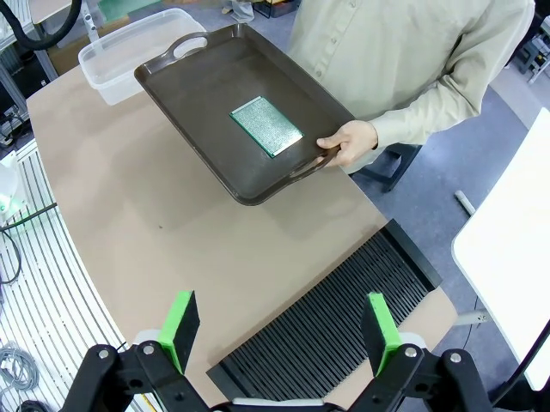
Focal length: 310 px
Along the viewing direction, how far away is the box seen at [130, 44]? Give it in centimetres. 73.1 centimetres
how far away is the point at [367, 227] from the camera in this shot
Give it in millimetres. 665 millimetres
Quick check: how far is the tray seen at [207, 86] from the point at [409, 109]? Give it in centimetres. 40.7 centimetres
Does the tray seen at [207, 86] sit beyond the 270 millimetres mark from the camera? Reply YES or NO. YES
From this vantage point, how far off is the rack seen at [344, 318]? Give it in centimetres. 57.1 centimetres
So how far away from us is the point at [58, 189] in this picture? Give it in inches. 23.5 inches
